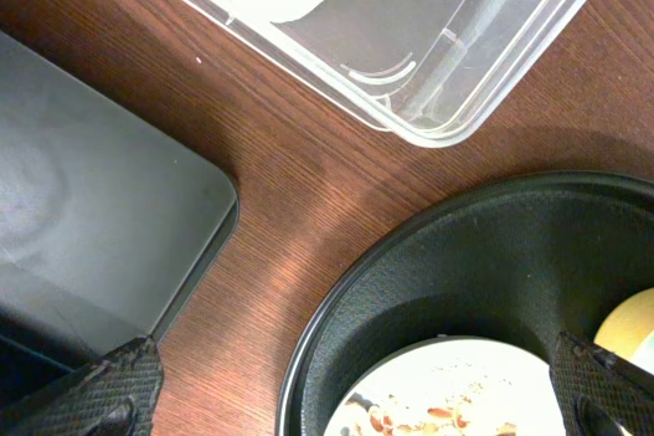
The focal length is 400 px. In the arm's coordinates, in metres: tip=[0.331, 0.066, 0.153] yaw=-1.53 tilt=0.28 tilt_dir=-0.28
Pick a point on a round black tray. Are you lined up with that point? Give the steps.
Round black tray: pixel (514, 263)
Spot straight below the gripper: (335, 216)
Offset right in the picture ~ 0.121 m
Offset up in the picture ~ -0.033 m
Picture right, in the arm's axes = (cos(yaw), sin(yaw)) = (cos(-1.53), sin(-1.53)) = (0.041, -0.999)
Picture up, in the arm's axes = (-sin(yaw), cos(yaw)) = (0.999, 0.041)
Move = offset right * picture right + offset up * picture up = 0.121 * (0.041, -0.999) + (-0.033) * (0.999, 0.041) = (-0.028, -0.122) m
Target = tip + move = (0.331, 0.066) + (-0.028, -0.122) = (0.303, -0.056) m
Distance to move = sqrt((-0.028)**2 + (-0.122)**2) = 0.125 m
Lined up (within 0.02 m)? 0.125 >= 0.02, so no
